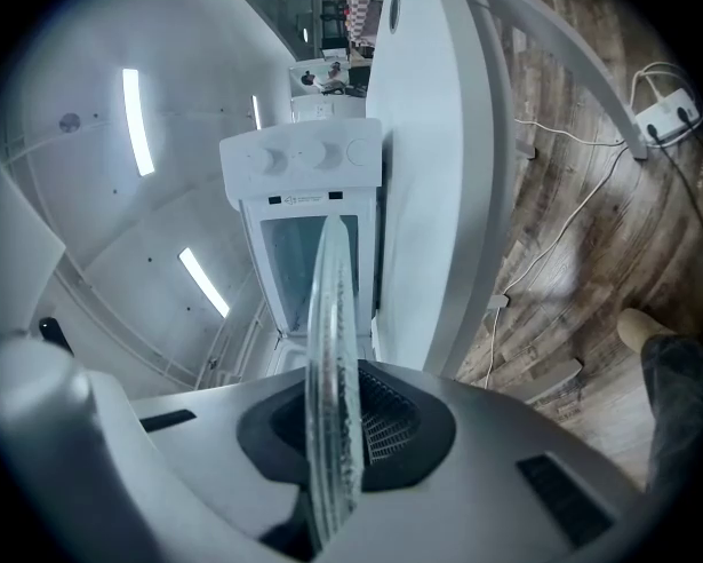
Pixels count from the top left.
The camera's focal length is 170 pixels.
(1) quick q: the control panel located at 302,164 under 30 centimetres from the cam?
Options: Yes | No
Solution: Yes
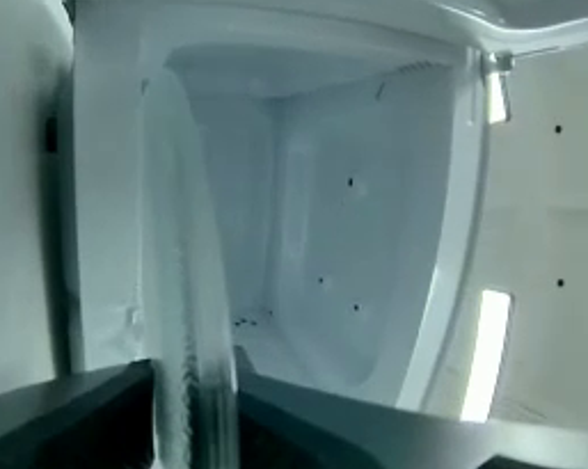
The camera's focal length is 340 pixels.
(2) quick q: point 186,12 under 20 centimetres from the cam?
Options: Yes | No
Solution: Yes
